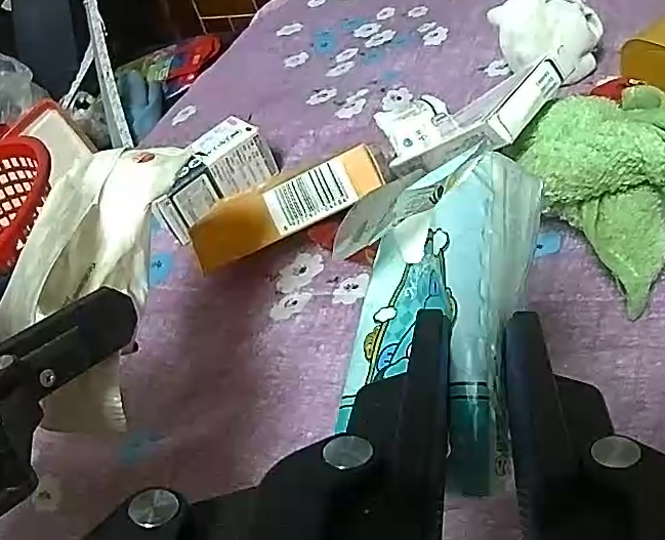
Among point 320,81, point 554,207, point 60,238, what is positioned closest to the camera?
point 60,238

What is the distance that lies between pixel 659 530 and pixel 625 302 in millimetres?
193

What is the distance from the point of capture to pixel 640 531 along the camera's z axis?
6.0 cm

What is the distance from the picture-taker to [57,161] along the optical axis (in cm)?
96.1

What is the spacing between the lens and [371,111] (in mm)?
400

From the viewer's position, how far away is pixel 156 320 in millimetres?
329

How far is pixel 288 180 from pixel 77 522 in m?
0.190

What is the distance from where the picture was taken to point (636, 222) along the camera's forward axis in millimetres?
222

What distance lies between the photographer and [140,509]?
0.074m

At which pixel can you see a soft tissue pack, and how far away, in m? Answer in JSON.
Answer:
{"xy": [449, 279], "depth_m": 0.123}

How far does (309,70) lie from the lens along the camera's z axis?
0.481 m

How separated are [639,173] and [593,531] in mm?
186

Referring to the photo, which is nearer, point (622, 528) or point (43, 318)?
point (622, 528)

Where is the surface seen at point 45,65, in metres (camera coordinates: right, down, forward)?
(-0.621, -0.392, 1.175)

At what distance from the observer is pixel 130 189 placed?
8.99 inches

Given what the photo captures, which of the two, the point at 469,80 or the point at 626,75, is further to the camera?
the point at 469,80

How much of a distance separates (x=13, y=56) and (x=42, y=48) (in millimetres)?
97

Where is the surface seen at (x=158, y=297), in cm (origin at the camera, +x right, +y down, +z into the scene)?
(-9.7, 1.7, 34.2)
